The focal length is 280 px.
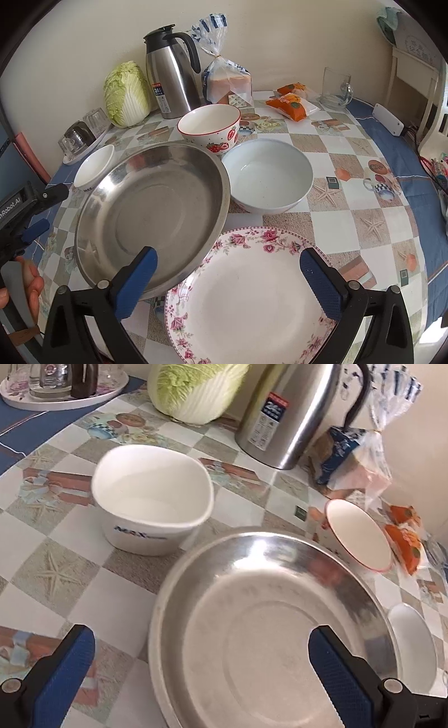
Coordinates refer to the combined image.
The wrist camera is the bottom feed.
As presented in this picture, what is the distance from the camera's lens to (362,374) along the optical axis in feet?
1.056

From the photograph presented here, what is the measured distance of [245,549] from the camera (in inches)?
9.74

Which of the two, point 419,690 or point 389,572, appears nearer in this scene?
point 419,690

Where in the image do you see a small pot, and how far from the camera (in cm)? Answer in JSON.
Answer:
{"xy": [61, 372], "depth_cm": 33.7}

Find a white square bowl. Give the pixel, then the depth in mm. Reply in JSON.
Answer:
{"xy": [151, 498], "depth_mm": 306}

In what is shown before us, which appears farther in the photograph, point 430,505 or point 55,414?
point 430,505

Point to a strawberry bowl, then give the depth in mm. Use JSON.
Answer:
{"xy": [359, 534], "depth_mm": 362}

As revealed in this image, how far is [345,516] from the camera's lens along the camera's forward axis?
35.9cm

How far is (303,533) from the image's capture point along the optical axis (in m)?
0.369

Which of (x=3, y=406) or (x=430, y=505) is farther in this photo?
(x=430, y=505)

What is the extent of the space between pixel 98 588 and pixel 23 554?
0.083m

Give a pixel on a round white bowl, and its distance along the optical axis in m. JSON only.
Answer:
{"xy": [413, 647], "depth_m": 0.274}

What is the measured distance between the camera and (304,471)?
49.4 centimetres

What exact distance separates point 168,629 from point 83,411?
0.396m

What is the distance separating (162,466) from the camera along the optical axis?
0.281m

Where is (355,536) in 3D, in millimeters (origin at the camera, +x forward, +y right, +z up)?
(366, 190, 14)

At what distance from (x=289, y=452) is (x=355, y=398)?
0.155 meters

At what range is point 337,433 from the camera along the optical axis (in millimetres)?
428

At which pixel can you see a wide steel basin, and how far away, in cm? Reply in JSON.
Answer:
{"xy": [269, 670], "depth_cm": 20.4}

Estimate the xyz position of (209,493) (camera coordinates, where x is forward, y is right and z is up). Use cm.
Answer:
(25.4, -1.3, 4.9)

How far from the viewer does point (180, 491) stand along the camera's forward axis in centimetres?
29.3

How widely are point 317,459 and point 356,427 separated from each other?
102 mm
